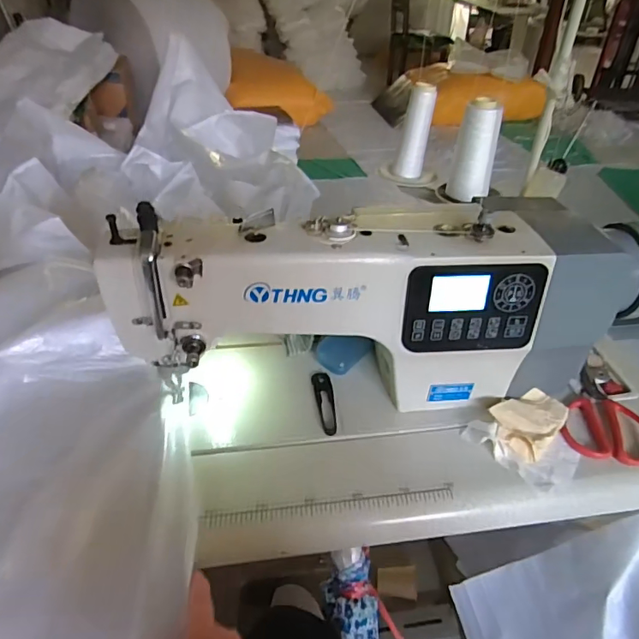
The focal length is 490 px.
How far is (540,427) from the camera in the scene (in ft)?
1.921

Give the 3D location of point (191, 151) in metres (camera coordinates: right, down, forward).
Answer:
(-0.520, -0.686, 2.005)

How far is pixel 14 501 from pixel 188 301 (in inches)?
9.99

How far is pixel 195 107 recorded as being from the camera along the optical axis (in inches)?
88.02

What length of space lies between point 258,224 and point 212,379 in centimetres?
24.0

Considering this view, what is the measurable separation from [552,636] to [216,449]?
56.3 cm

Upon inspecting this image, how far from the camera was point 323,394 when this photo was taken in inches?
24.95

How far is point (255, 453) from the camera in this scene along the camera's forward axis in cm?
56.8

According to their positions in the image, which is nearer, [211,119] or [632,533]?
[632,533]

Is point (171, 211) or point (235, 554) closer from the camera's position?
point (235, 554)

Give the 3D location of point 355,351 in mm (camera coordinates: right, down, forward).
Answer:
(49, 44, 673)

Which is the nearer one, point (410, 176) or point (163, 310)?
point (163, 310)

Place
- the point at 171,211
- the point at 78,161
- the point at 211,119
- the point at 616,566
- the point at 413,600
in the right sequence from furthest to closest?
the point at 211,119 → the point at 78,161 → the point at 171,211 → the point at 413,600 → the point at 616,566

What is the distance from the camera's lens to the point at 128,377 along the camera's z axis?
62.9 cm

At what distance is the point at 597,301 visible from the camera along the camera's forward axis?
0.551 m

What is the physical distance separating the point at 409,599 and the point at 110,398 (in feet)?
2.952

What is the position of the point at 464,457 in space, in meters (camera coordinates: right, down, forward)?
(0.167, 0.159, 0.561)

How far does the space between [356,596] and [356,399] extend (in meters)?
0.274

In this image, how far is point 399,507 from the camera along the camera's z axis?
1.735 ft

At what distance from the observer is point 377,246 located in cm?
50.0

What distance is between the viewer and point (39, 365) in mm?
626

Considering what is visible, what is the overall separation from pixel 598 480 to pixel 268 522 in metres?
0.378

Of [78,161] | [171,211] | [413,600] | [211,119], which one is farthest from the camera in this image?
[211,119]
